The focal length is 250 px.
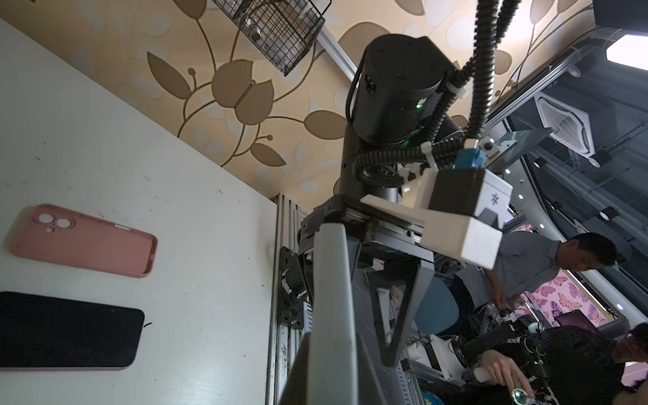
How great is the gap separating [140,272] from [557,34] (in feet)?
3.451

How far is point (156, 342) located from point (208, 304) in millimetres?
95

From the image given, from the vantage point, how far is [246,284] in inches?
21.14

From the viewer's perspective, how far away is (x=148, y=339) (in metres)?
0.363

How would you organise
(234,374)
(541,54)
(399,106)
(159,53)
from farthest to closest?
(541,54) → (159,53) → (234,374) → (399,106)

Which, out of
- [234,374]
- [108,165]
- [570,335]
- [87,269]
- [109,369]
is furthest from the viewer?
[570,335]

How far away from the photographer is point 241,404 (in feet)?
1.312

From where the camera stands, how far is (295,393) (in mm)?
65

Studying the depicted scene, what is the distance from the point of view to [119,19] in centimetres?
55.5

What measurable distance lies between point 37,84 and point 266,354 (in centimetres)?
60.8

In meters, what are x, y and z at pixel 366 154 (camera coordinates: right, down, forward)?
(0.037, -0.038, 0.216)

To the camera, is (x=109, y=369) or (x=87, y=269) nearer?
(x=109, y=369)

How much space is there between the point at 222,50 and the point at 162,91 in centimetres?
18.6

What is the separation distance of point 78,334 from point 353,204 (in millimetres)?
367

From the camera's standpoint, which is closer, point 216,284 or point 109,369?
point 109,369

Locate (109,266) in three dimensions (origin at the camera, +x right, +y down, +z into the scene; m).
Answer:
(-0.311, 0.087, 0.379)

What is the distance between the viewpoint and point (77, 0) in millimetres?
531

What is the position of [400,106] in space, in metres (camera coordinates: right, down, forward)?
(0.062, -0.073, 0.203)

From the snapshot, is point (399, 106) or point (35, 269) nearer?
point (399, 106)

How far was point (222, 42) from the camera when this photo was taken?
59.5 centimetres

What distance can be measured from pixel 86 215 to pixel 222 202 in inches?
10.26

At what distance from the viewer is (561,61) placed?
2.149 ft

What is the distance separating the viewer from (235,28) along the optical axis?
0.581m
